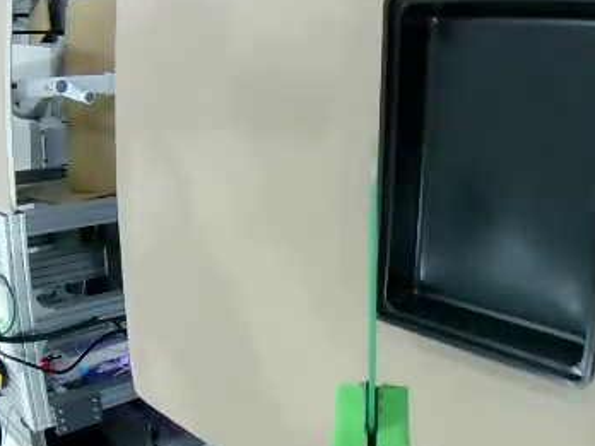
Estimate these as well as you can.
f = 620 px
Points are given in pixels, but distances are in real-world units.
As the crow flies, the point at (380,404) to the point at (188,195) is 41.7 centimeters.
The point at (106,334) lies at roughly 203.9 centimeters from the camera.
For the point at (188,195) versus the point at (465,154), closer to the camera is the point at (465,154).
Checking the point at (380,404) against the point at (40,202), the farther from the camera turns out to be the point at (40,202).
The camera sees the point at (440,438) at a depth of 36.8 centimeters.
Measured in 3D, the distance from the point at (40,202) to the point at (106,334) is 52.2 centimeters.
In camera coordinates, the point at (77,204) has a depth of 159.5 centimeters.
